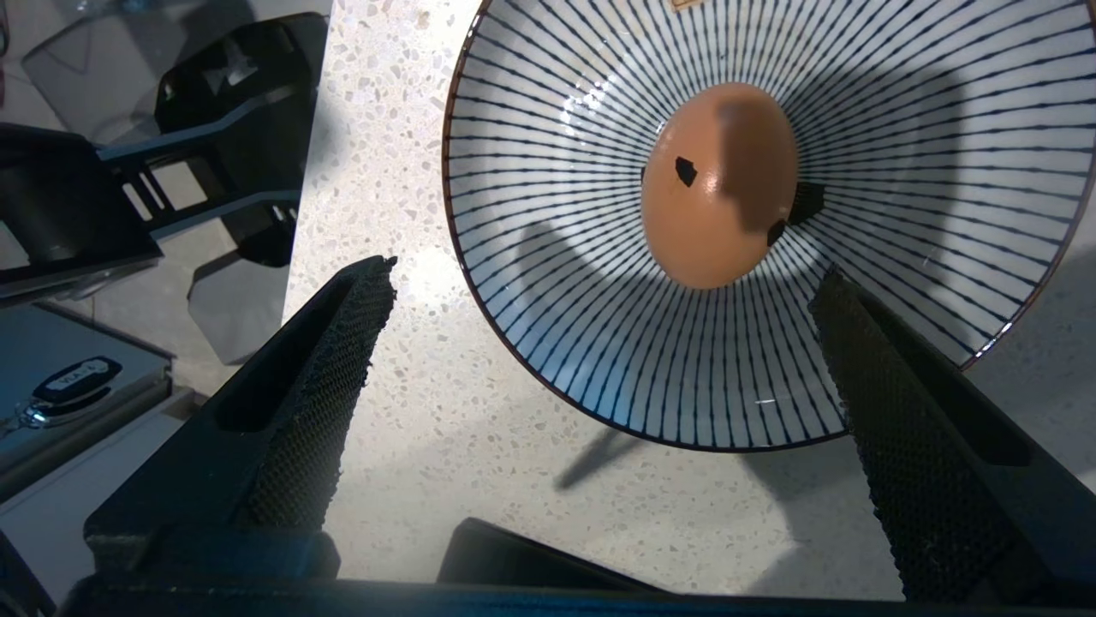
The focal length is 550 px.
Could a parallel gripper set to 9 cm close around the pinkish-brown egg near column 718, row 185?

Yes

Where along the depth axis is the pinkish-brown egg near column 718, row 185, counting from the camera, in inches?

5.6 in or so.

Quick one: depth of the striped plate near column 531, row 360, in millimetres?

The camera is 192 mm from the striped plate near column 531, row 360.

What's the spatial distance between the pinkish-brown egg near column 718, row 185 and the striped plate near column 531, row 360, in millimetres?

86 mm or so.

